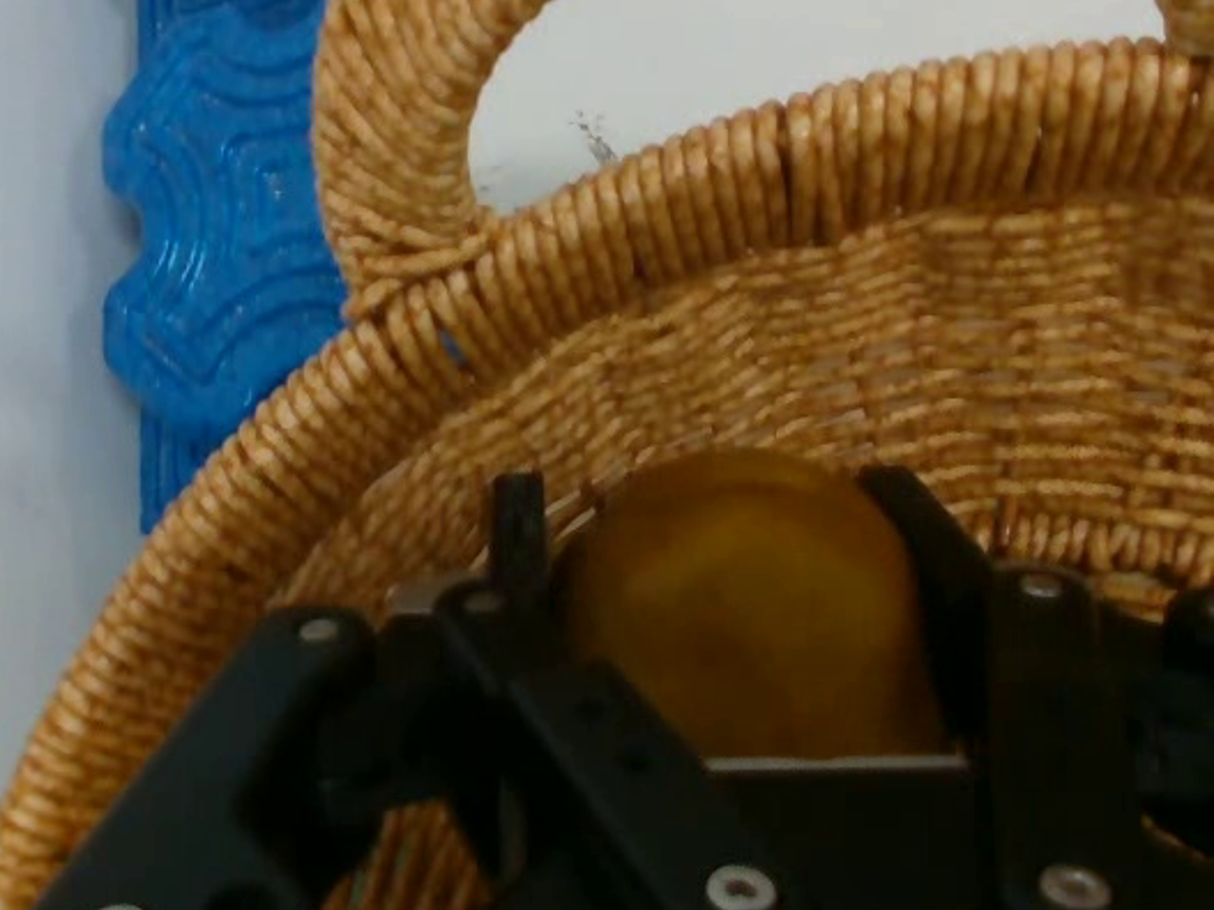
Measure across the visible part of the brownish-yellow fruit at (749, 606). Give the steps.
Real size ~ 4.0 cm
Opposite edges: (565, 620), (914, 595)
Size in pixels = sqrt((914 - 565)**2 + (620 - 595)**2) = 350 px
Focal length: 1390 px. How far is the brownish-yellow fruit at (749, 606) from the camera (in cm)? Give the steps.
Distance = focal length * real size / size in pixels = 1390 * 4.0 / 350 = 15.9 cm
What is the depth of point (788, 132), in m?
0.153
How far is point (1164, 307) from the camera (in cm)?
17.5
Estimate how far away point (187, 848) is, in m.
0.107
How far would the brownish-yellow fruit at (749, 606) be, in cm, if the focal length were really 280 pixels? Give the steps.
Distance = focal length * real size / size in pixels = 280 * 4.0 / 350 = 3.2 cm
